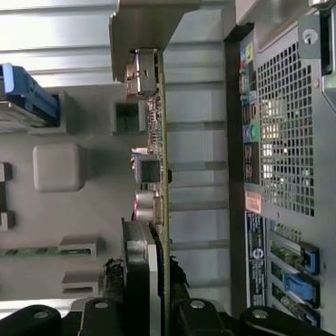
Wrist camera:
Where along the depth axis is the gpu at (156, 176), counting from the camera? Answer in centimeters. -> 14.2cm
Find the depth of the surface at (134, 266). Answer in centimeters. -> 12.7cm
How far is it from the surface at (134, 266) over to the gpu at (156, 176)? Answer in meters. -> 0.036m
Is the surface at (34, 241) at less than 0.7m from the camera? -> yes
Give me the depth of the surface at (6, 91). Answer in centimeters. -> 18.3cm
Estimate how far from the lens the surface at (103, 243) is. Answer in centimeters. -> 35.0cm
